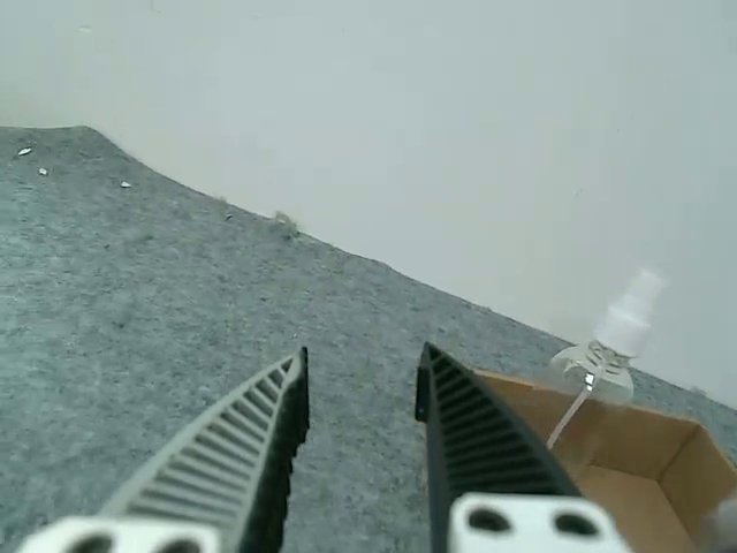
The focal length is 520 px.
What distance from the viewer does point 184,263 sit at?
1.327 feet

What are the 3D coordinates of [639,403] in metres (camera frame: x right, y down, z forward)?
(0.220, 0.100, 0.421)

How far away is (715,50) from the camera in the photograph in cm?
36.1

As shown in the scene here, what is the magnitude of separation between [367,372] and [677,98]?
0.300 metres

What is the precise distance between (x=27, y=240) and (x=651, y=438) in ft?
1.449

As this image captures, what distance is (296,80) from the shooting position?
1.467ft

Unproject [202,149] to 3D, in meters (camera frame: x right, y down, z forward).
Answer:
(-0.158, -0.125, 0.500)

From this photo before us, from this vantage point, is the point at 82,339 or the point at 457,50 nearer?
the point at 82,339

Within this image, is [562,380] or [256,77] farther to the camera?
[256,77]

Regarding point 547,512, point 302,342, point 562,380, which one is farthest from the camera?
point 302,342

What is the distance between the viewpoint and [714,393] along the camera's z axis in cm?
46.3

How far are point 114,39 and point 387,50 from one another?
256 millimetres

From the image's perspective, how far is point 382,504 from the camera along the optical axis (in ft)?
0.881

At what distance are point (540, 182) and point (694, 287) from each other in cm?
15.6

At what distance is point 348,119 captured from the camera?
450 millimetres

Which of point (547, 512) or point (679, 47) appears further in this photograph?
point (679, 47)

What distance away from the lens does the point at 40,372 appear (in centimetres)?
27.7

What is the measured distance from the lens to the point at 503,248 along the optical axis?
46.3 centimetres

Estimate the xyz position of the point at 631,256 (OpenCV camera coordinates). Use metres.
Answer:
(0.222, -0.019, 0.437)

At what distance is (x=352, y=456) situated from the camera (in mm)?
289

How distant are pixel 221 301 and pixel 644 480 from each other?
310mm

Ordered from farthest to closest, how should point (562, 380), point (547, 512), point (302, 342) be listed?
point (302, 342)
point (562, 380)
point (547, 512)

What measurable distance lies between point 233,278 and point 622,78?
32.7cm
